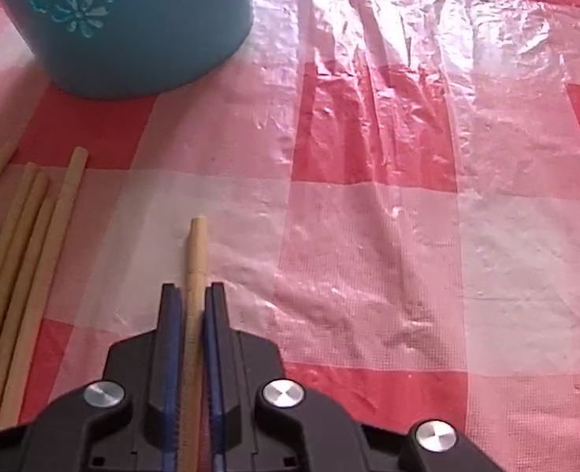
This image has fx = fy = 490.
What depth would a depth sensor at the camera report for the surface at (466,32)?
Around 18.5 centimetres
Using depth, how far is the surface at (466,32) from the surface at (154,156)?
Around 13.9 centimetres
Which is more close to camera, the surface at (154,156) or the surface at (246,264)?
The surface at (246,264)
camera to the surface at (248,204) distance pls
Around 14.9 centimetres
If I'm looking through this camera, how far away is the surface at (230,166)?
Around 15.6 centimetres
